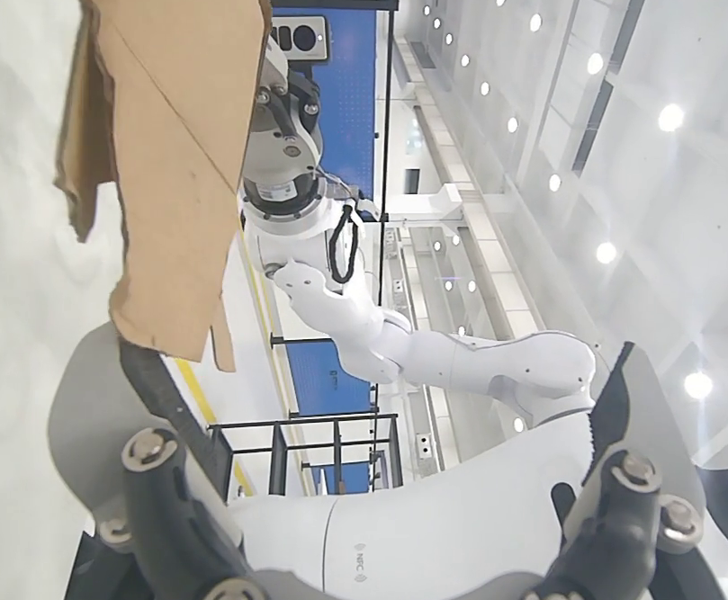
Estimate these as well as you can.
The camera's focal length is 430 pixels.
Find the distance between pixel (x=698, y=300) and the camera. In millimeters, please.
4050 mm
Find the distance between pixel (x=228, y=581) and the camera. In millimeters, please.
60 mm
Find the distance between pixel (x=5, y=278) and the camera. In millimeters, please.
298 mm
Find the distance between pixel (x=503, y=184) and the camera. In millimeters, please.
6854 mm
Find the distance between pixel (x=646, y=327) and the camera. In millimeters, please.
4488 mm
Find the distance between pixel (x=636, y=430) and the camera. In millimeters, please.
86 mm
